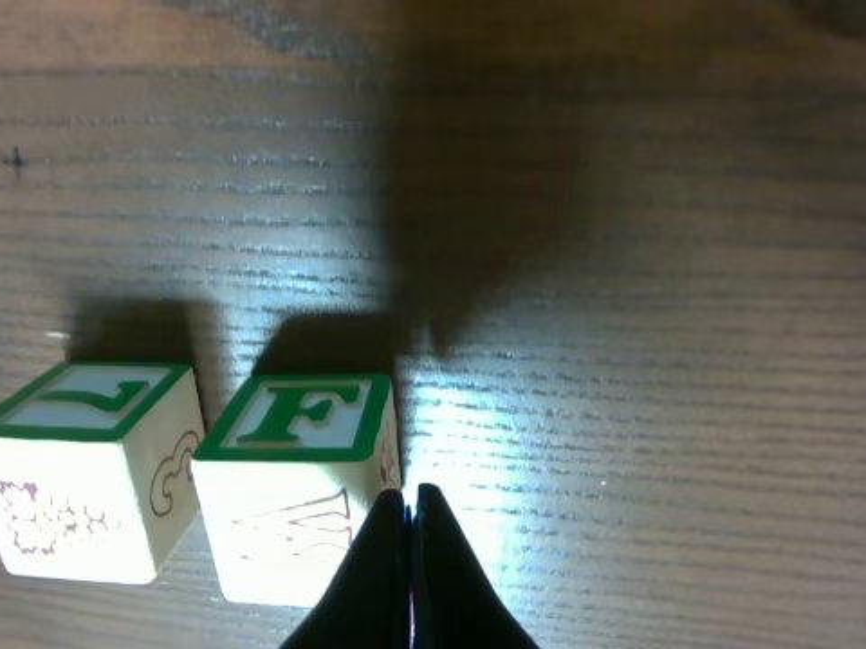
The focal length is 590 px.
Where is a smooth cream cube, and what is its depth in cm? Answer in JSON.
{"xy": [76, 451], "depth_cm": 9.7}
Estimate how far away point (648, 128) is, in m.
0.095
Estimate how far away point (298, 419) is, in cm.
10.5
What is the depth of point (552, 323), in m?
0.109
